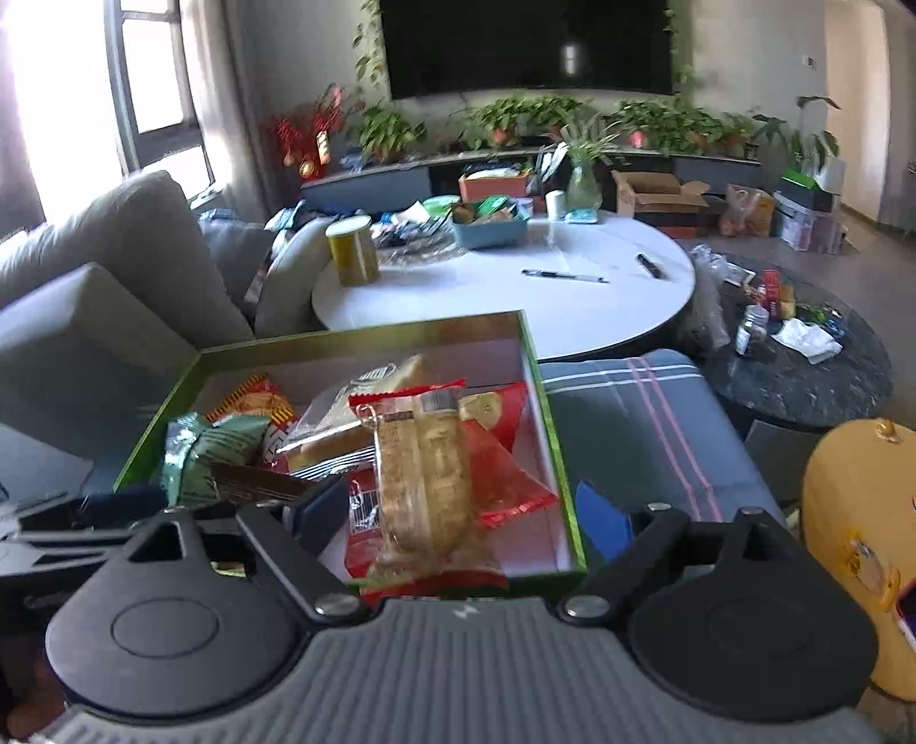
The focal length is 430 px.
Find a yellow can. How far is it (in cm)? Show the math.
Pixel: (352, 252)
Opposite edges: (331, 256), (375, 247)
Span in pixels = sqrt((375 - 331)^2 + (256 - 247)^2) = 45 px
Physical span ≈ 8.0 cm
Depth = focal length * physical span / span in pixels = 430 * 8.0 / 45 = 76.4 cm
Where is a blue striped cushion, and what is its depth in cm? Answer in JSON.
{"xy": [647, 418], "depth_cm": 28.0}
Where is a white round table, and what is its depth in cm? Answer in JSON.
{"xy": [573, 304], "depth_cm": 60.9}
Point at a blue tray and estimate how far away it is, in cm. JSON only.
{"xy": [490, 232], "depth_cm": 79.2}
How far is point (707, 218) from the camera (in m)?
1.752
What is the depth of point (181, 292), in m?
0.412
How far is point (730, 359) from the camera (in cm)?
58.5
